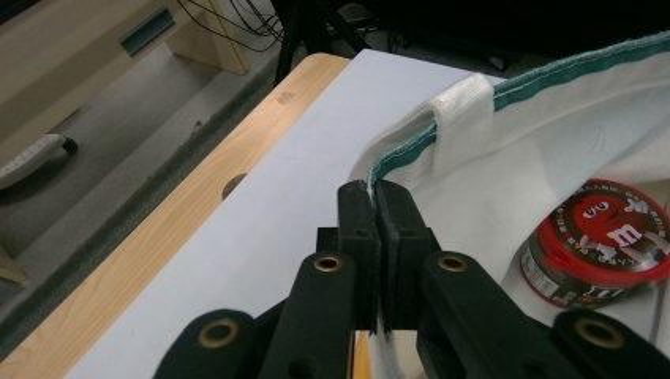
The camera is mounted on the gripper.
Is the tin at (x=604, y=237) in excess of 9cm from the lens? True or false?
true
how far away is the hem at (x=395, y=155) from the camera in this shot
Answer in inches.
It's about 4.5in away.
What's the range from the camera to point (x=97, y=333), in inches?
Close to 13.1in.
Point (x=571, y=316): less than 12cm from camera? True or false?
true
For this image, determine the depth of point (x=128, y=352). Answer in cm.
The depth is 29.7cm.
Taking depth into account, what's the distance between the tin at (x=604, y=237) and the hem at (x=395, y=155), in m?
Approximately 0.157m.
